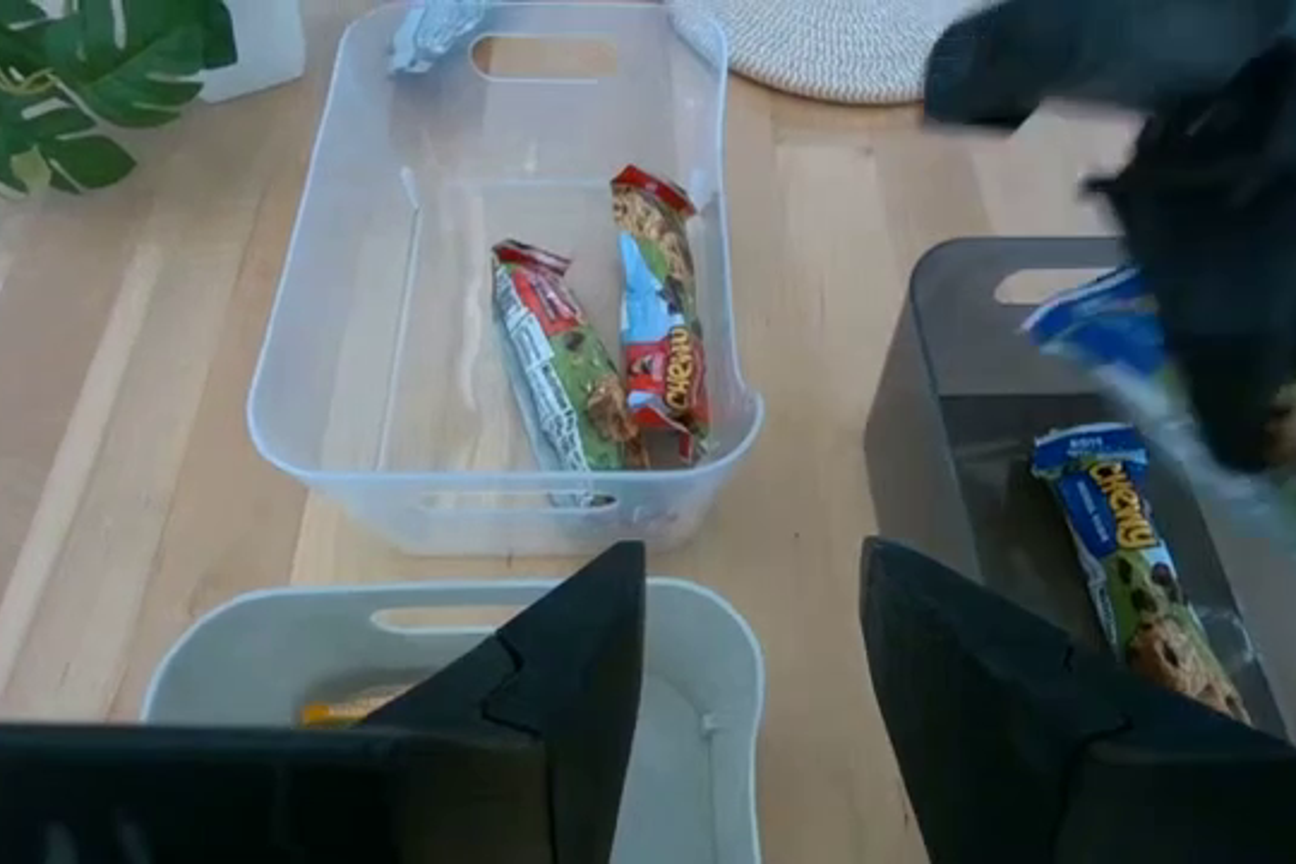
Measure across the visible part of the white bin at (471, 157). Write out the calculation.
True size ~ 16.7 cm
Edge pixels: (284, 278), (728, 278)
Apparent size = 728 - 284 = 444 px
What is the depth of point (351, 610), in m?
0.194
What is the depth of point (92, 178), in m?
0.332
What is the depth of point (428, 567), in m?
0.269
